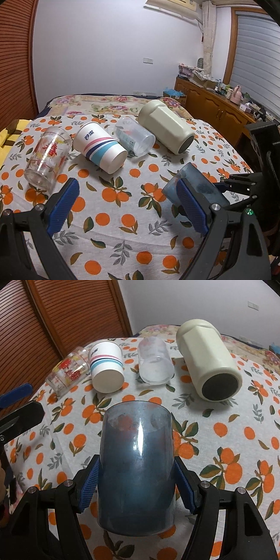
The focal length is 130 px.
the wooden cabinet @ (220, 108) ↔ the striped paper cup @ (100, 146) distance (meters):
1.63
d_depth(the wooden cabinet @ (220, 108), the cream tumbler @ (165, 126)) (meters):
1.09
nearer the camera, the blue cup @ (201, 187) or the spot at (114, 78):
blue cup @ (201, 187)
the striped paper cup @ (100, 146) range from camera (meters):
0.21
closest to lens, the spot at (100, 175) or the spot at (121, 86):
spot at (100, 175)
